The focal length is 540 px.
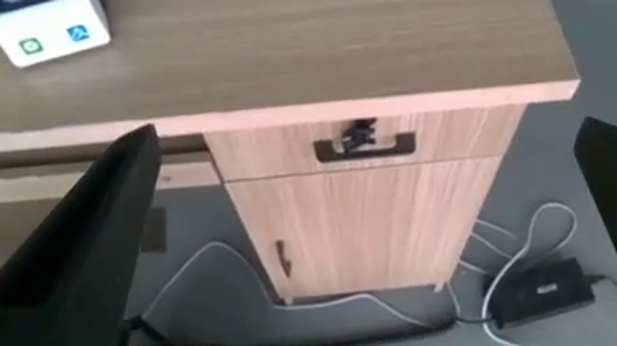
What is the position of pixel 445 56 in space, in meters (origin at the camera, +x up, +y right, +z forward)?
(0.112, 0.132, 0.505)

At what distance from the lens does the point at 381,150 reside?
0.565 meters

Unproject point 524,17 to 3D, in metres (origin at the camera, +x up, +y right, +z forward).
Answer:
(0.157, 0.216, 0.523)

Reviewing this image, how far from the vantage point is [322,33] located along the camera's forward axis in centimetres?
53.2

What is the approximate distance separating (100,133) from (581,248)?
1.049 m

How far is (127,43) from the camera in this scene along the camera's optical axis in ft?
1.783

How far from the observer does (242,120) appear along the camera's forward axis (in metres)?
0.495

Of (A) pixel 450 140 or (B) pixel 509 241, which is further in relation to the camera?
(B) pixel 509 241

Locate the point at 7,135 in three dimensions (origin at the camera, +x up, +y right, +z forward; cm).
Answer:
(3.5, -27.8, 49.8)

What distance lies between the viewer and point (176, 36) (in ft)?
1.782

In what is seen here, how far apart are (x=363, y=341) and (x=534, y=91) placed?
723 millimetres

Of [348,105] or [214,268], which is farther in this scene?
[214,268]

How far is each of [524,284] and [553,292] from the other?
0.060 metres

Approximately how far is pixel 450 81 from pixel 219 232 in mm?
798

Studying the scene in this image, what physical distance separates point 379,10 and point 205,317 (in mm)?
776

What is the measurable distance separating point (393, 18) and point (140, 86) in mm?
258

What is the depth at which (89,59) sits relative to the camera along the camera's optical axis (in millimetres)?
536

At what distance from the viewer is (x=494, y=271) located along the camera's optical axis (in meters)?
1.135

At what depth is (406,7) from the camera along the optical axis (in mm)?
541

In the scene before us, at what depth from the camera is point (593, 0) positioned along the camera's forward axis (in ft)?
4.950

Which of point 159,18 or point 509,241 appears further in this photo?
point 509,241
